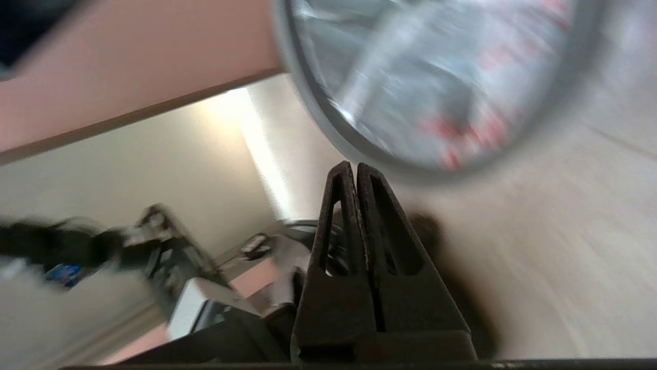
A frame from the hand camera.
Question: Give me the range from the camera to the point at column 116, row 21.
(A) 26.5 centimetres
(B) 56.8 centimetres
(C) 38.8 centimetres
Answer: B

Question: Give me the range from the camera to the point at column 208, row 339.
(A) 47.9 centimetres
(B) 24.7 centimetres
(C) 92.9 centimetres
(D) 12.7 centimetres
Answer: A

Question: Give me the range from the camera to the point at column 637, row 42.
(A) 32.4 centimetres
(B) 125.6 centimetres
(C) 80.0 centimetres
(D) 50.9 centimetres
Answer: A

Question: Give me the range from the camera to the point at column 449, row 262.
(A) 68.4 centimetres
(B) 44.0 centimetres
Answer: A

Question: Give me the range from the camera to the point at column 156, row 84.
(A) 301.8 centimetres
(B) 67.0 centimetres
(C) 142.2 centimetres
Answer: B

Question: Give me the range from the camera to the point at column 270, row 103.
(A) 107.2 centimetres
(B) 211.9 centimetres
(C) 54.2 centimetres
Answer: A

